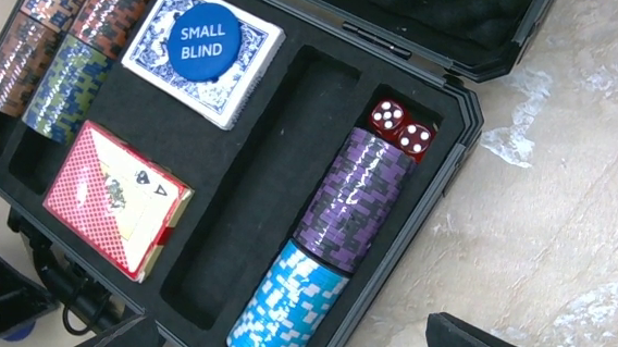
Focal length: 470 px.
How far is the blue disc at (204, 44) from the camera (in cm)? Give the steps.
True size ≈ 4.8 cm
Opposite edges: (204, 3), (204, 81)
Apparent size = 81 - 3 = 78 px
Depth = focal length · true size / apparent size = 470 · 4.8 / 78 = 28.9 cm
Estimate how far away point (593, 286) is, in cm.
26.1
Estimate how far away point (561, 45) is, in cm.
27.7
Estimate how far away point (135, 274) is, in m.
0.282
